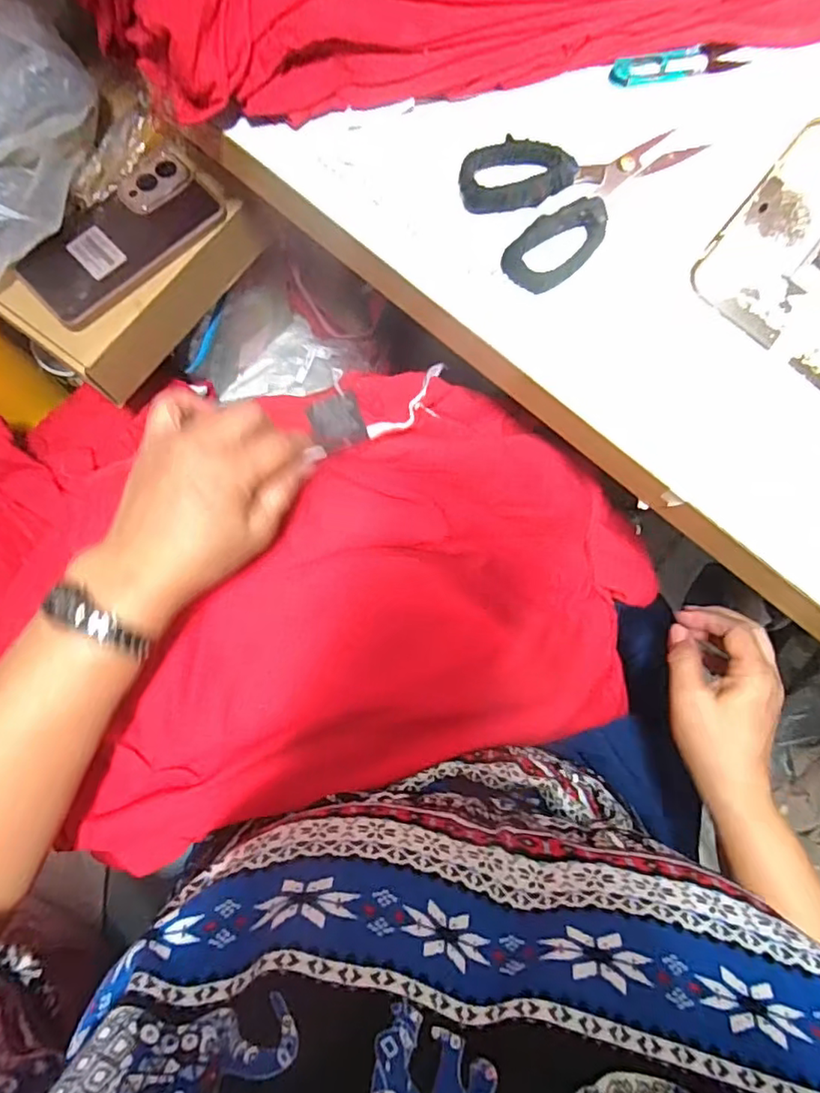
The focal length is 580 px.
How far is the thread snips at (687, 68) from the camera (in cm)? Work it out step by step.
Edge pixels: (609, 82), (746, 58)
Real size across the view ~ 9.7 cm
Size in the image = sqrt((746 - 609)**2 + (82 - 58)**2) = 139 px
Depth = focal length * real size / size in the image = 580 * 9.7 / 139 = 40.5 cm
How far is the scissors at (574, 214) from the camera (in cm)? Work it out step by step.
Edge pixels: (467, 154), (699, 153)
Real size across the view ~ 15.2 cm
Size in the image = sqrt((699 - 467)**2 + (154 - 153)**2) = 232 px
Depth = focal length * real size / size in the image = 580 * 15.2 / 232 = 38.0 cm
